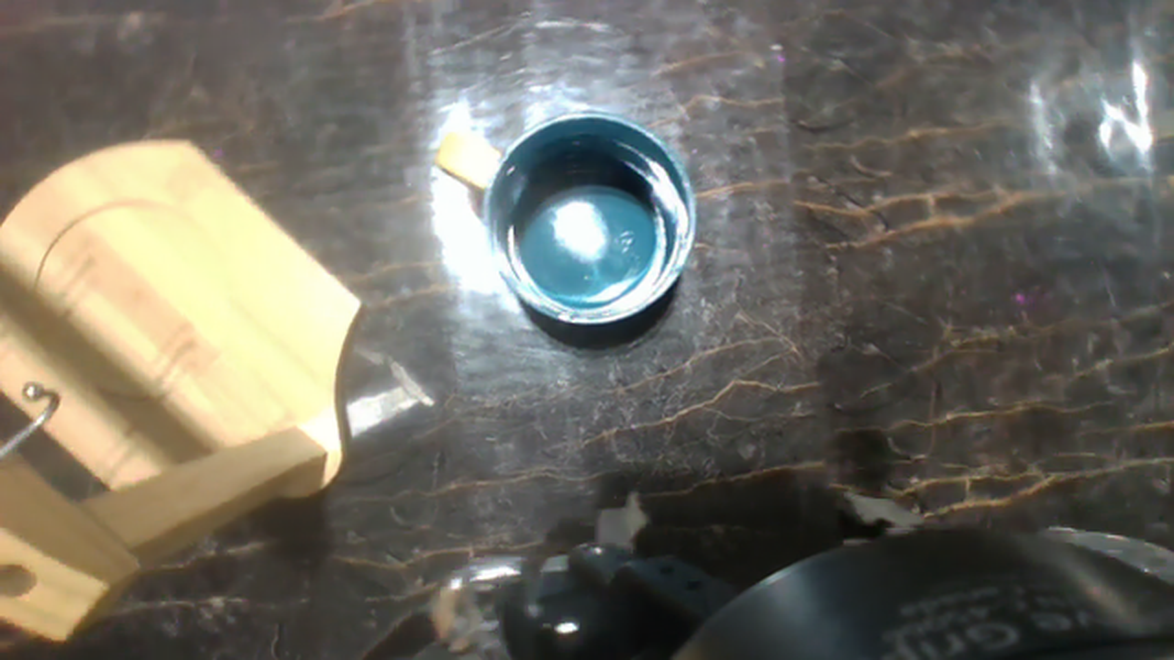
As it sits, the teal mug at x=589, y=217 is 9.4 centimetres tall.
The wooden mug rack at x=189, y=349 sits 40.9 centimetres from the camera.
